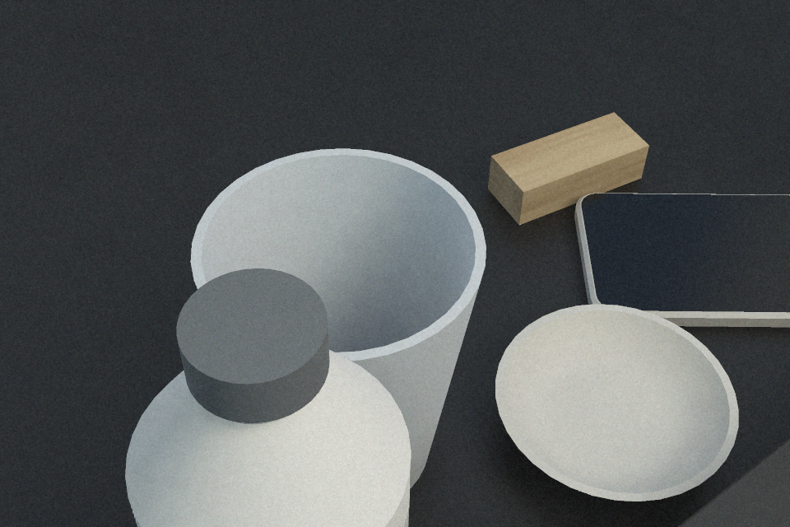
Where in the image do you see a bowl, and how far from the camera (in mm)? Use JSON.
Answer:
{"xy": [616, 403], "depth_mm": 385}

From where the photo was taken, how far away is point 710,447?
362 mm

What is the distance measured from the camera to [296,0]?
1.853 ft

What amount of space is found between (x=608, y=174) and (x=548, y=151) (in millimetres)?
28

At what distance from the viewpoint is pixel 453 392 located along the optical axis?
0.39 m

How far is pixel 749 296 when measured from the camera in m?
0.41

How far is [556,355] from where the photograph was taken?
39.5 centimetres

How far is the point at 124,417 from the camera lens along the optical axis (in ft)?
1.26

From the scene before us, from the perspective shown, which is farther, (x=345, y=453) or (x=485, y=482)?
(x=485, y=482)

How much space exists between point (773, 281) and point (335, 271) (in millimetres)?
179

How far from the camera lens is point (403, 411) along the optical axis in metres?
0.31

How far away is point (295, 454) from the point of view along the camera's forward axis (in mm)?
221

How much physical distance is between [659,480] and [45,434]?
21.3cm

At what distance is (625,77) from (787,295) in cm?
15.3

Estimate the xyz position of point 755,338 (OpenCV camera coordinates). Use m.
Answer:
(0.138, 0.029, 0.412)

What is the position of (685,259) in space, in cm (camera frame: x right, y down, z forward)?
(11.6, -0.1, 42.8)

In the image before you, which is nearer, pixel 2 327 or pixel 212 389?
pixel 212 389
